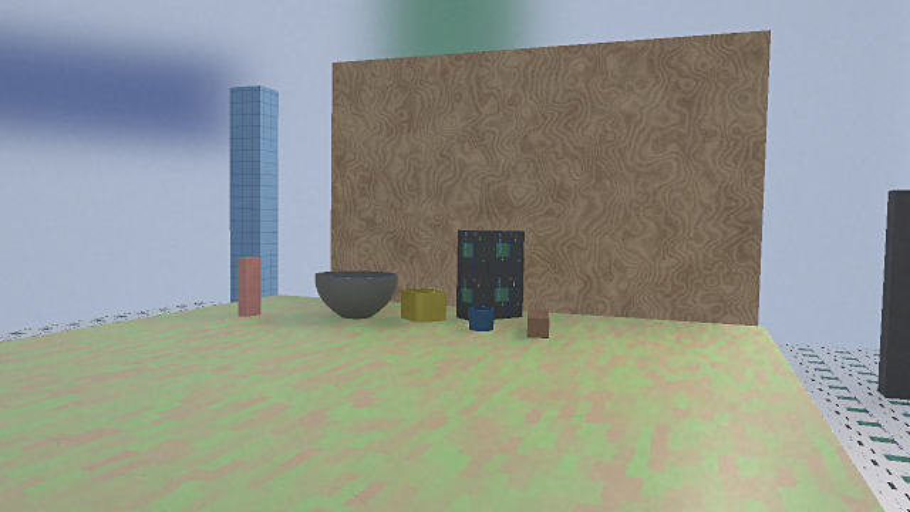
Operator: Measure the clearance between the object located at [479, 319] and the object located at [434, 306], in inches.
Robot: 3.4 inches.
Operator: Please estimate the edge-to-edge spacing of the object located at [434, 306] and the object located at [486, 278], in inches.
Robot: 1.2 inches.
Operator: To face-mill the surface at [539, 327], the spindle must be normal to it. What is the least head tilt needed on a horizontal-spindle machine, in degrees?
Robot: 0°.
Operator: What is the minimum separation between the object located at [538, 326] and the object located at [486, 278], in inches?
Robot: 3.4 inches.
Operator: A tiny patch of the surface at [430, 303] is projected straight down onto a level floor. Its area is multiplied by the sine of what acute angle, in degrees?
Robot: 0°.
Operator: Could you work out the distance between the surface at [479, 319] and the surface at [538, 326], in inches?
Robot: 4.1 inches.
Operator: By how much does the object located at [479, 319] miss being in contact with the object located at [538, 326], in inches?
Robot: 2.2 inches.
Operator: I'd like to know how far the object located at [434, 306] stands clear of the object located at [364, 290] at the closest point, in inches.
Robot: 0.3 inches.
